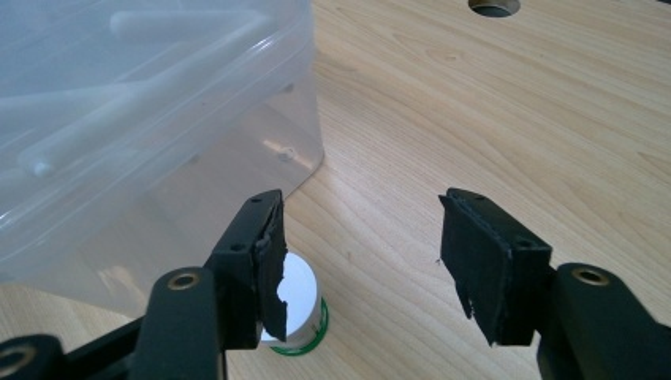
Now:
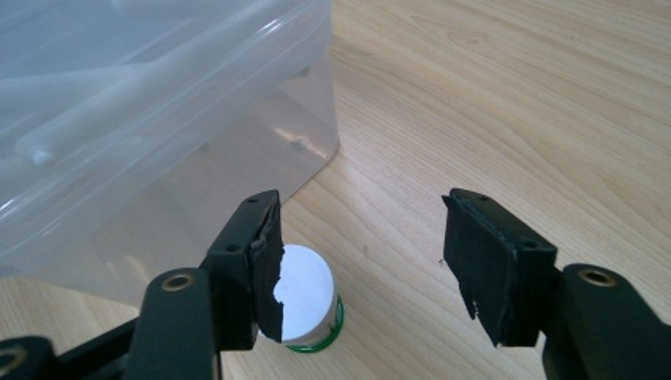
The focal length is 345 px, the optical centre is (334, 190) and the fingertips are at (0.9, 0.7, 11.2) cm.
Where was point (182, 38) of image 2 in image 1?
[176, 58]
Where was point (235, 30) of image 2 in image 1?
[225, 51]
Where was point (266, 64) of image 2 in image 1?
[254, 81]
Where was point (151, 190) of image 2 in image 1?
[142, 201]
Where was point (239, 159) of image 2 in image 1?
[228, 170]
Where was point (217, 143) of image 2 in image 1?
[206, 155]
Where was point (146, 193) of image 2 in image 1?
[137, 204]
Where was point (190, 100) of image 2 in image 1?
[182, 115]
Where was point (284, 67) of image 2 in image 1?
[270, 83]
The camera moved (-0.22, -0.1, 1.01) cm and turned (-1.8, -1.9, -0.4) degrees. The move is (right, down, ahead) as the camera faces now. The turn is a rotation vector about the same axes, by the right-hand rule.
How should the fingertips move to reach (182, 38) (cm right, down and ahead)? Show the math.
Same point in image 1: (176, 58)
Lens distortion: small
With the camera's turn undone = (176, 58) rotated by (1.8, 1.9, 0.4) degrees = (189, 46)
Disparity in y = 46 − 38 = 8 px, too small to triangulate
Depth ≈ 12.3 cm
Right of the camera = (x − centre x) × depth / focal length = (182 − 334) × 12.3 / 345 = -5.4 cm
Down from the camera = (y − centre y) × depth / focal length = (38 − 190) × 12.3 / 345 = -5.4 cm
From the fingertips = (right, down, depth) − fingertips = (-5.4, -5.4, 12.3) − (0.9, 0.7, 11.2) = (-6.3, -6.1, 1.1) cm
Between the fingers? no
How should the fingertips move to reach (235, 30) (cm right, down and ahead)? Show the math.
Same point in image 1: (225, 51)
Lens distortion: small
With the camera's turn undone = (225, 51) rotated by (1.8, 1.9, 0.4) degrees = (237, 39)
Disparity in y = 39 − 30 = 9 px, too small to triangulate
Depth ≈ 13.0 cm
Right of the camera = (x − centre x) × depth / focal length = (235 − 334) × 13.0 / 345 = -3.7 cm
Down from the camera = (y − centre y) × depth / focal length = (30 − 190) × 13.0 / 345 = -6.0 cm
From the fingertips = (right, down, depth) − fingertips = (-3.7, -6.0, 13.0) − (0.9, 0.7, 11.2) = (-4.6, -6.7, 1.8) cm
Between the fingers? no
